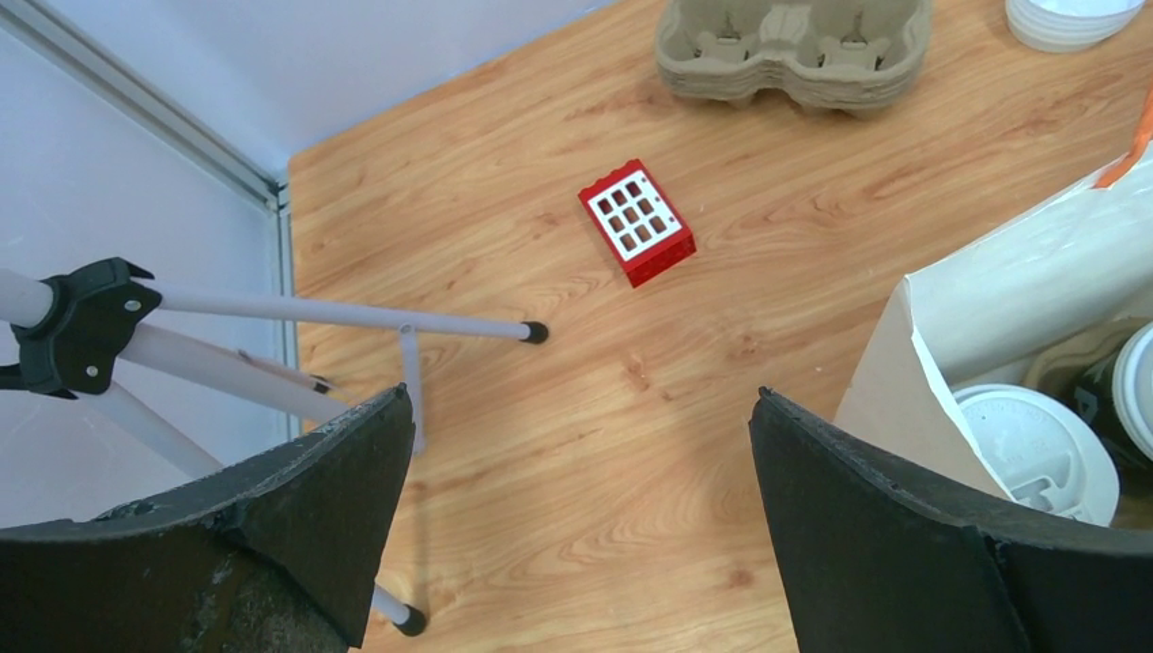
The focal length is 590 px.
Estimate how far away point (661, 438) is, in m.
0.458
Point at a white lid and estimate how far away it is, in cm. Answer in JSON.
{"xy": [1043, 452], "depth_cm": 28.3}
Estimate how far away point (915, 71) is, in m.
0.440
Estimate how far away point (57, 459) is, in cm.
40.9
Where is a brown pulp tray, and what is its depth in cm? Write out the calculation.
Pixel: (830, 51)
Opposite edges: (657, 58), (923, 58)
Apparent span = 923 - 657 = 266 px
Actual span: about 20.4 cm
Distance = focal length * actual span / apparent span = 590 * 20.4 / 266 = 45.2 cm
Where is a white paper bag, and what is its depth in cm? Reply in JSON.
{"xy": [1054, 272], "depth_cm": 23.8}
